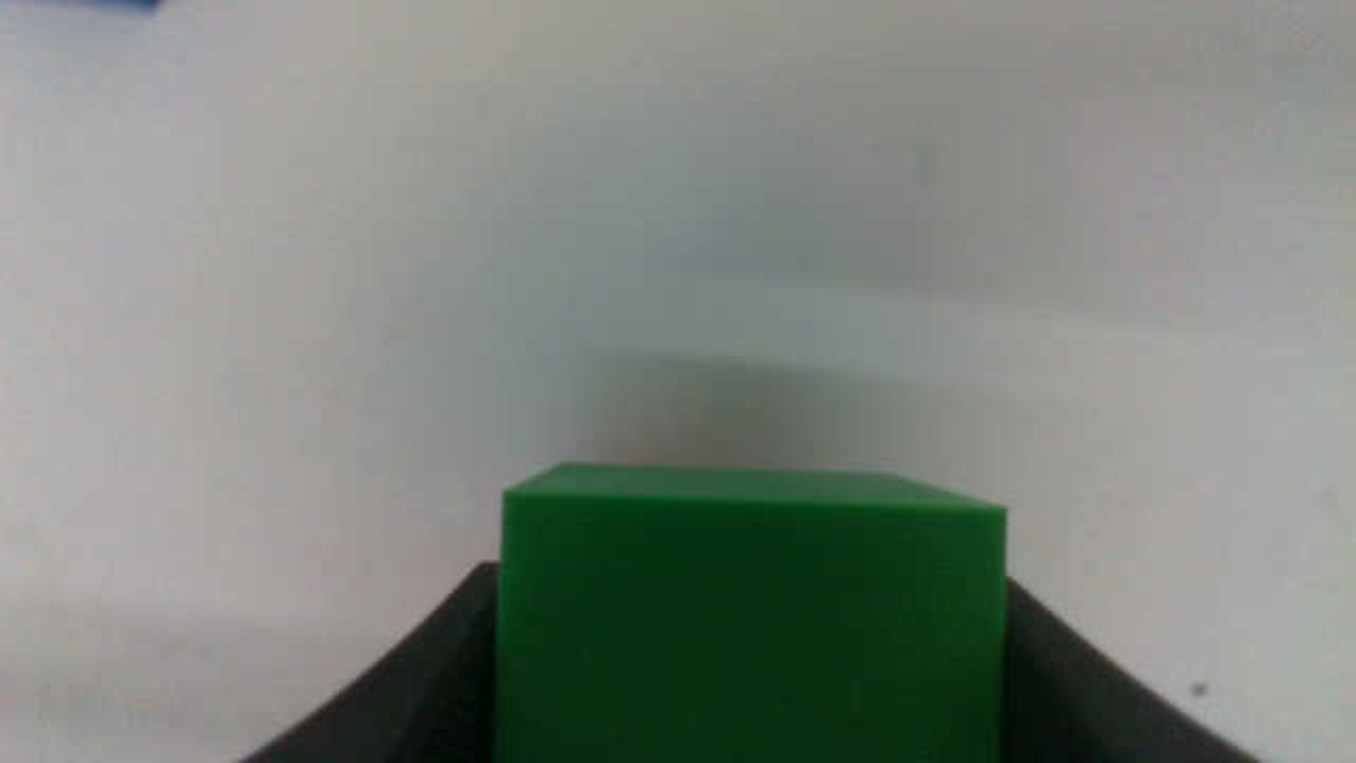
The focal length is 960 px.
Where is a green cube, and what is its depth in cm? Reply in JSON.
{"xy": [751, 613], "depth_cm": 10.6}
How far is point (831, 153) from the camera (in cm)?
24.4
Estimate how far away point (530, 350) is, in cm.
23.9
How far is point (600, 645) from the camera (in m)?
0.10
